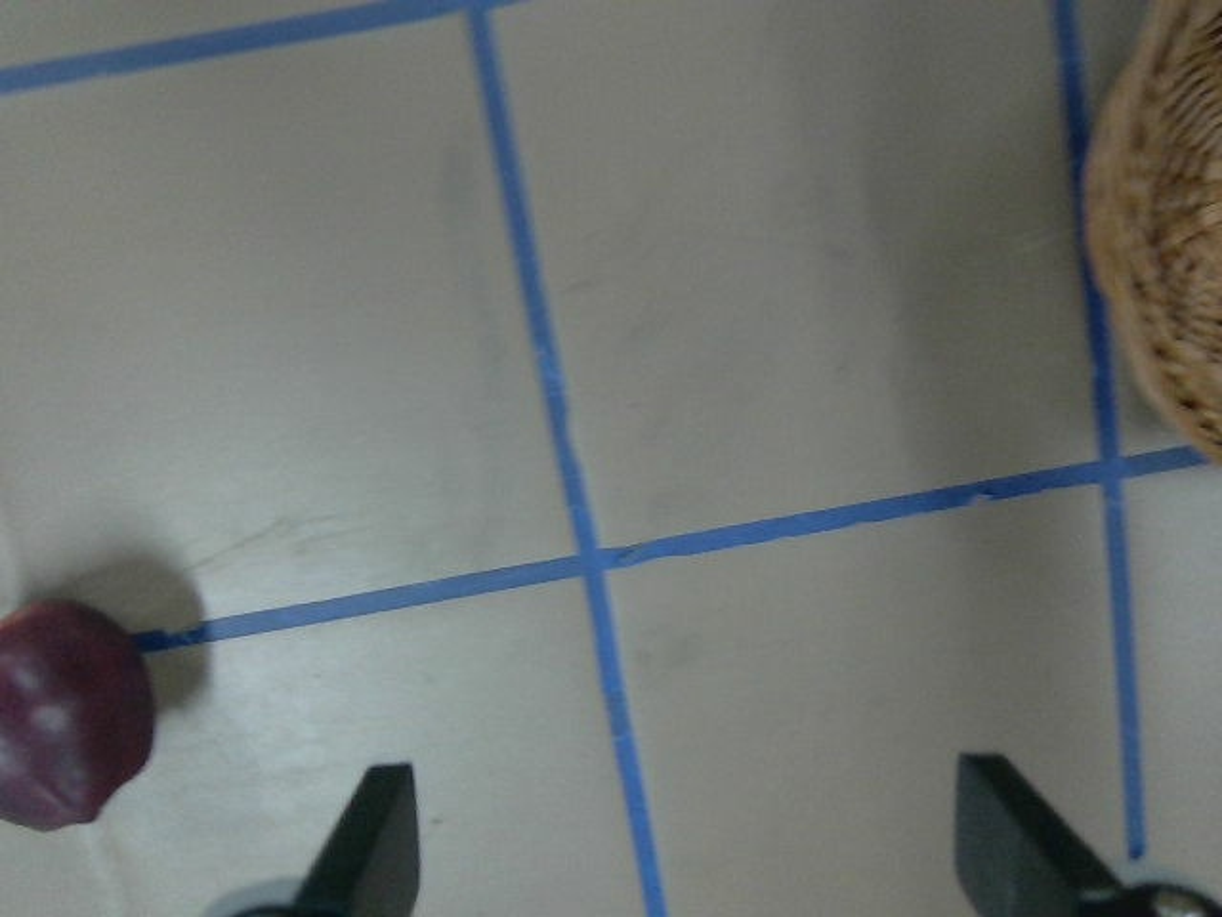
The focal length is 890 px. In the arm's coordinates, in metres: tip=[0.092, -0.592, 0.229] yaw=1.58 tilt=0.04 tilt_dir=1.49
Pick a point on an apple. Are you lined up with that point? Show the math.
Apple: pixel (79, 715)
Going straight down, the gripper lands at: (622, 531)
Gap right in the image ≈ -0.216 m
Gap up in the image ≈ -0.057 m
Image right, in the arm's axes = (cos(yaw), sin(yaw)) = (cos(1.58), sin(1.58)) = (-0.009, 1.000)
Image up, in the arm's axes = (-sin(yaw), cos(yaw)) = (-1.000, -0.009)
Move = gap right * image right + gap up * image up = -0.216 * (-0.009, 1.000) + (-0.057) * (-1.000, -0.009) = (0.059, -0.215) m
Goal = tip + move = (0.092, -0.592) + (0.059, -0.215) = (0.151, -0.807) m
Length of the move = sqrt(0.059^2 + (-0.215)^2) = 0.223 m
Lined up (within 0.02 m)? 0.223 >= 0.02, so no
